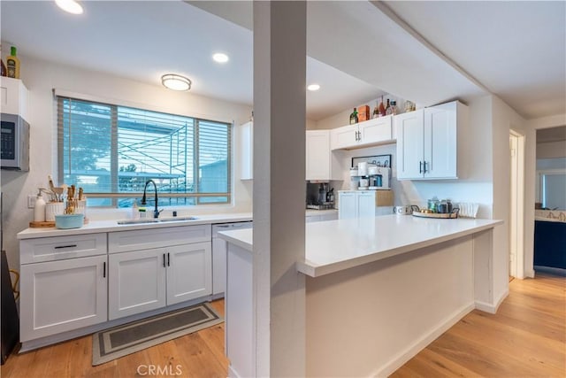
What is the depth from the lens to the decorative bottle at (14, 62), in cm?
213.9
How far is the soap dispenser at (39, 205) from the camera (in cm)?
219.7
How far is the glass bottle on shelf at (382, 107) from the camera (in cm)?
332.2
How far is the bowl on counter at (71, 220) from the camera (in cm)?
207.6
